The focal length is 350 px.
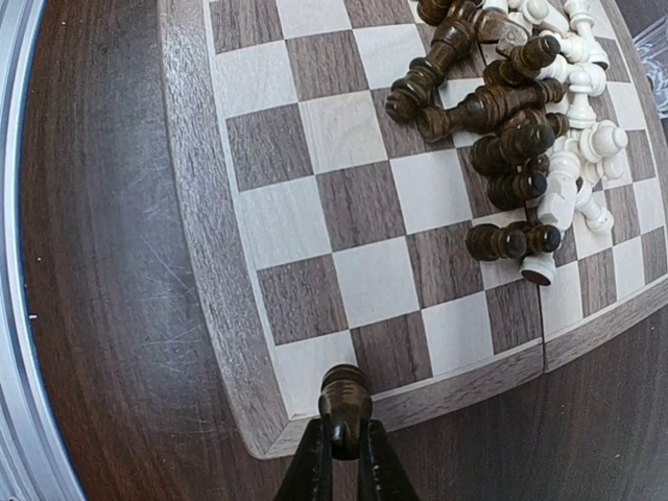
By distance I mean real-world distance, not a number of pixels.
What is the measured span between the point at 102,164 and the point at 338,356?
145 millimetres

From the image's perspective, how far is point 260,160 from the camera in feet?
0.430

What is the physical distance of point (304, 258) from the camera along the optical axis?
0.438 feet

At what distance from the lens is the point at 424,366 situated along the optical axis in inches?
5.48

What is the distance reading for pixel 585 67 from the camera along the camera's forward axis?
0.132 meters

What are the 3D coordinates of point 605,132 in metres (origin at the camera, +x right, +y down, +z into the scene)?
(0.107, -0.046, 0.109)

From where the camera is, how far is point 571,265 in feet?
0.481

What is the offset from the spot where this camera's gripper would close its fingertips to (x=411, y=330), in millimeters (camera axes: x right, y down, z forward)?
(28, -21, 46)

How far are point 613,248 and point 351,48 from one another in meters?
0.166

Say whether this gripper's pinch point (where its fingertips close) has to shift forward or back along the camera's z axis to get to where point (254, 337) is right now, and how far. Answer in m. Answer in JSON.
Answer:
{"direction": "forward", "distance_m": 0.040}

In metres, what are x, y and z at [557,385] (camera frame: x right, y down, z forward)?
(0.133, 0.084, 0.176)

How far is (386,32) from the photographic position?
135 mm

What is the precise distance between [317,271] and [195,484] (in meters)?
0.142

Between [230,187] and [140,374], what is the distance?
10.6 cm

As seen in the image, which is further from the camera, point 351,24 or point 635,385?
point 635,385

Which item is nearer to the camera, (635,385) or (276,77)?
(276,77)

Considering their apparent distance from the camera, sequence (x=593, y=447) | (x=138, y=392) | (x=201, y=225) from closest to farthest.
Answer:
(x=201, y=225) → (x=138, y=392) → (x=593, y=447)

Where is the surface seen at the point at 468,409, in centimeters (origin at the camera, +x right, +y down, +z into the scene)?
(7.0, 8.7, 16.9)

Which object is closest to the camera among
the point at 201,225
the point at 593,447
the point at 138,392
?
the point at 201,225

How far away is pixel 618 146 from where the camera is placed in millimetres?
104

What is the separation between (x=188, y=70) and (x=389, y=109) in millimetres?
85

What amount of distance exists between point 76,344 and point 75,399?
1.33 inches

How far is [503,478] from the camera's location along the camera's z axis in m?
0.174

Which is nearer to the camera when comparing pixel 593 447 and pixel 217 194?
pixel 217 194

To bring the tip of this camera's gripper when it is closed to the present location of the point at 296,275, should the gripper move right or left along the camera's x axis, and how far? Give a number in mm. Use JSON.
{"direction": "left", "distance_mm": 18}

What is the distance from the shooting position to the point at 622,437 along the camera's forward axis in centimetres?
18.7

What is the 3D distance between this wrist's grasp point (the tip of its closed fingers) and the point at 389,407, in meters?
0.052
